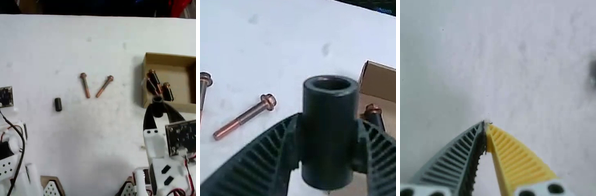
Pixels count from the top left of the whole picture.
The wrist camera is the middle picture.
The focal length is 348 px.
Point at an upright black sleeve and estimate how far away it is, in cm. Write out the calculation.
Pixel: (329, 108)
Edges: (329, 191), (330, 75)
Size in the image = sqrt((330 - 329)^2 + (191 - 75)^2) = 116 px
Physical size: about 4.4 cm
Distance = focal length * physical size / size in the image = 348 * 4.4 / 116 = 13.2 cm
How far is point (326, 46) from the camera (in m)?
0.482
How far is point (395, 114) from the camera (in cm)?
42.0
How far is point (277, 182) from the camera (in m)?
0.099
